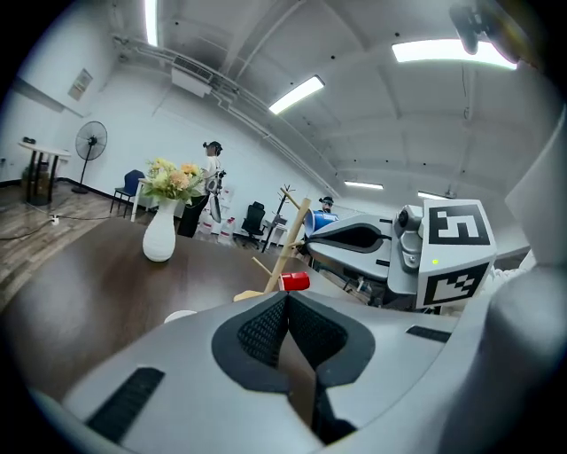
Quick sanity check: the red cup seen at (294, 282) more than 0.2 m out from the camera?
Answer:
yes
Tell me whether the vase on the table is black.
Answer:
No, the vase on the table is white.
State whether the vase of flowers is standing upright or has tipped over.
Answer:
The vase of flowers is standing upright on the table.
How far away does the surface at (233, 274) sit from the point where this was shot? Measure in metres.
Answer:
0.46
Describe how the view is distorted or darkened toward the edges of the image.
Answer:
The image has a wide fisheye distortion, with dark, rounded corners.
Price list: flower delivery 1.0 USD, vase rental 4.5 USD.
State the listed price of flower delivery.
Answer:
Flower delivery is listed at 1.0 USD.
